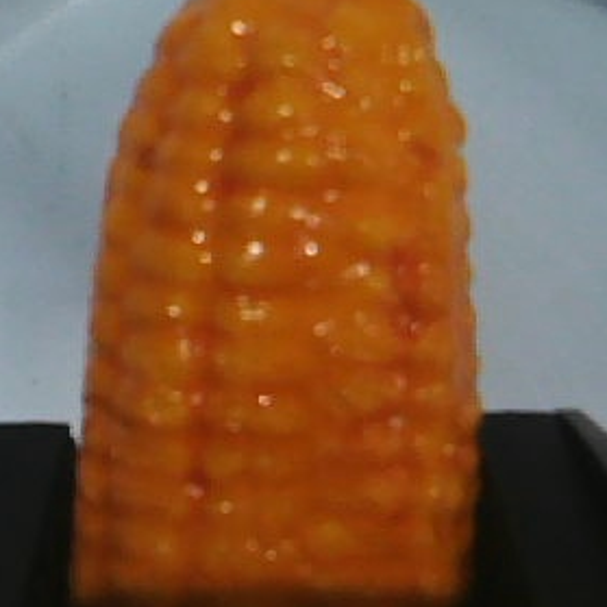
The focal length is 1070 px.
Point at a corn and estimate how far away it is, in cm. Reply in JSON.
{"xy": [281, 453], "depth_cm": 9.1}
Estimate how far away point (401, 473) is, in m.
0.093
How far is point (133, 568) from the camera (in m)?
0.093
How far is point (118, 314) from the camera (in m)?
0.099
